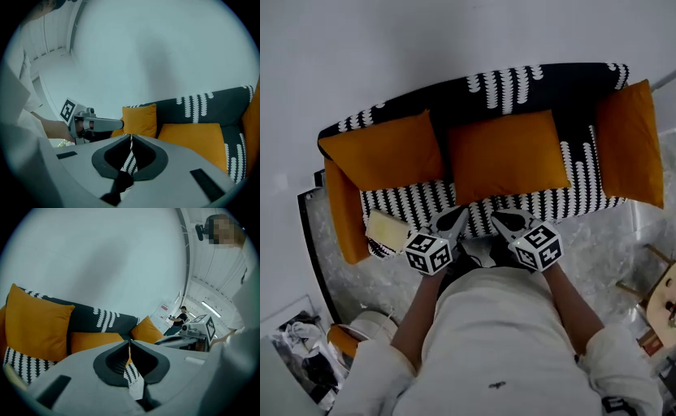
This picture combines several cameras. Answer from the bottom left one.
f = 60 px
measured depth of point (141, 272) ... 59.8 cm
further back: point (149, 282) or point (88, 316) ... point (149, 282)
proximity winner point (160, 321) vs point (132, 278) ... point (132, 278)
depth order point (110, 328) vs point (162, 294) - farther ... point (162, 294)
